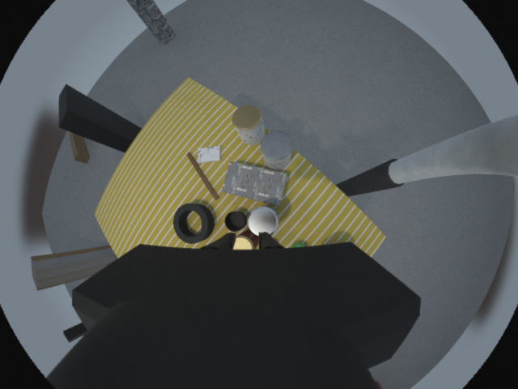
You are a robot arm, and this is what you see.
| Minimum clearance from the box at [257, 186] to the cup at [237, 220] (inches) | 1.6 inches |
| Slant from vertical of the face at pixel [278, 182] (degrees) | 90° |
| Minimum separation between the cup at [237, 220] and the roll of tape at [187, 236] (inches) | 1.8 inches |
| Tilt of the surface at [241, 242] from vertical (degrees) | 89° |
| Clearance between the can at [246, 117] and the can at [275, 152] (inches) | 1.2 inches |
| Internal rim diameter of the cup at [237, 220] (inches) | 2.0 inches |
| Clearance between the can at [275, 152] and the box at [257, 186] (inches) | 0.4 inches |
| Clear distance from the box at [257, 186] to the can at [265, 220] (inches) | 0.4 inches |
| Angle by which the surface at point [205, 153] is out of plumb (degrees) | 90° |
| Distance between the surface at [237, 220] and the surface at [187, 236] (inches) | 6.0 inches |
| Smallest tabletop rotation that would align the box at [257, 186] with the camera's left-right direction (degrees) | 14° |
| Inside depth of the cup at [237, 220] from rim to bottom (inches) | 1.3 inches |
